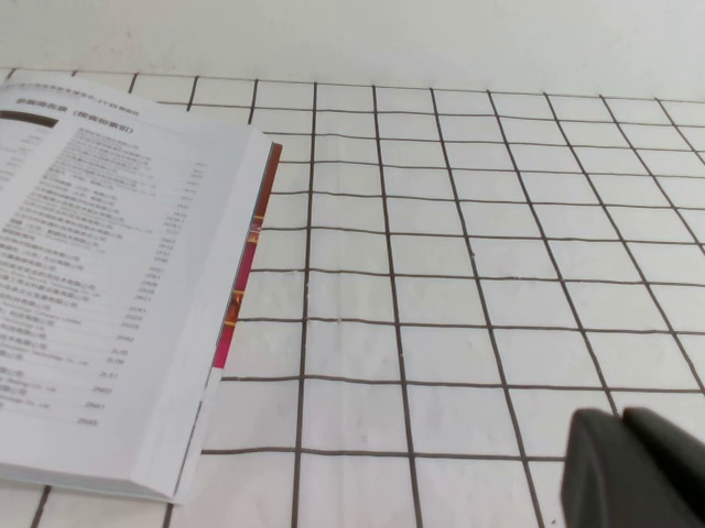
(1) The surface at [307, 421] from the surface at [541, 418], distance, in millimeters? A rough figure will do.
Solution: approximately 111 mm
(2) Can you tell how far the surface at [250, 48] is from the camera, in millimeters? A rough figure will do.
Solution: approximately 557 mm
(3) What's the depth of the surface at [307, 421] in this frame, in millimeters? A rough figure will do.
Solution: approximately 307 mm
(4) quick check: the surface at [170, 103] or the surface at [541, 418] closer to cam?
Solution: the surface at [541, 418]
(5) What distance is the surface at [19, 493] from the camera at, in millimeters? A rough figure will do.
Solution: approximately 268 mm
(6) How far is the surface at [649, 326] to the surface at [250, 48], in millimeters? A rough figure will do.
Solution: approximately 378 mm
